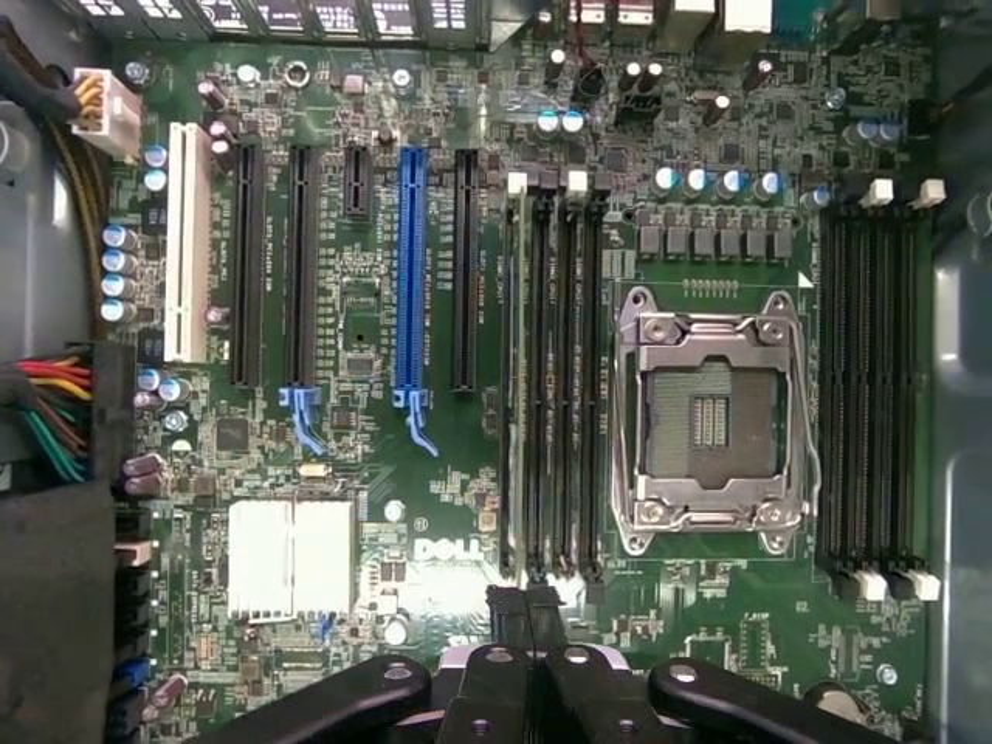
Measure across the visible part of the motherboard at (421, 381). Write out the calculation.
Real size ≈ 30.3 cm
Opposite edges: (139, 384), (926, 377)
Size in pixels = sqrt((926 - 139)^2 + (384 - 377)^2) = 787 px
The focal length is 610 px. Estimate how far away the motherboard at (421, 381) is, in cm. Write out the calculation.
Depth = focal length * real size / size in pixels = 610 * 30.3 / 787 = 23.5 cm
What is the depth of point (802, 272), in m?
0.240
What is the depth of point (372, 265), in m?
0.233
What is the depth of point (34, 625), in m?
0.168
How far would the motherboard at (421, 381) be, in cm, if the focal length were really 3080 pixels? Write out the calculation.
Depth = focal length * real size / size in pixels = 3080 * 30.3 / 787 = 118.6 cm
